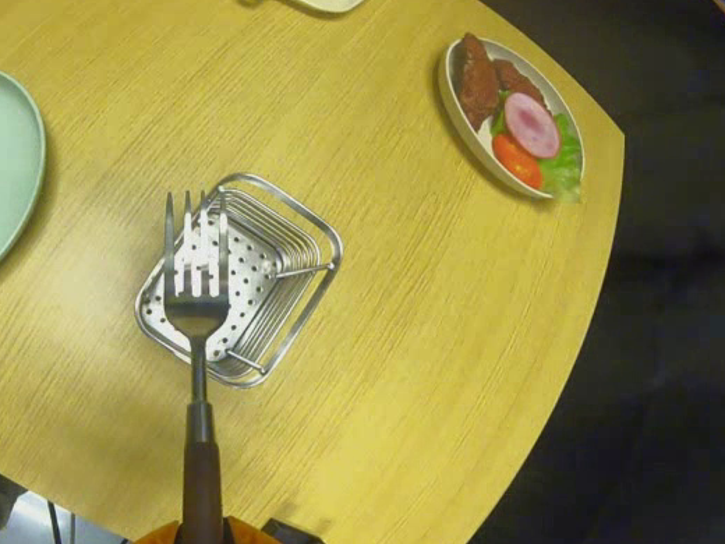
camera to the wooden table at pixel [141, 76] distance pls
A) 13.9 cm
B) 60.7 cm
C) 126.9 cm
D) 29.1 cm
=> D
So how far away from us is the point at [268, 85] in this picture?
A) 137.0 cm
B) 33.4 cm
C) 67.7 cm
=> B
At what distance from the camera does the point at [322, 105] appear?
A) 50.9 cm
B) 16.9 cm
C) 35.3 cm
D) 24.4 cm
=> C
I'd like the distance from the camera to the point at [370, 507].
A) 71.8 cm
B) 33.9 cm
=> B
